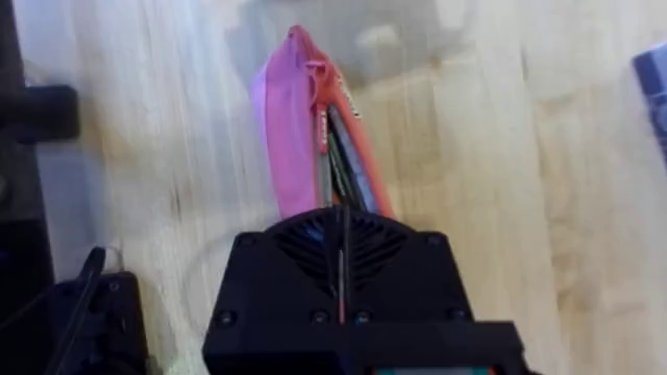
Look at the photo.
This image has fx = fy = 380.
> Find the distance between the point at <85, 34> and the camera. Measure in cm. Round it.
33
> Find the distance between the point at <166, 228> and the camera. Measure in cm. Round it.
34
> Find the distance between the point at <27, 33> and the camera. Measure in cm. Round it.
33
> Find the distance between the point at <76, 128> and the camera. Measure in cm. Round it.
33
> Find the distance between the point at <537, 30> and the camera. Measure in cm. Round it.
36
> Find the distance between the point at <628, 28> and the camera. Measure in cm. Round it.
37
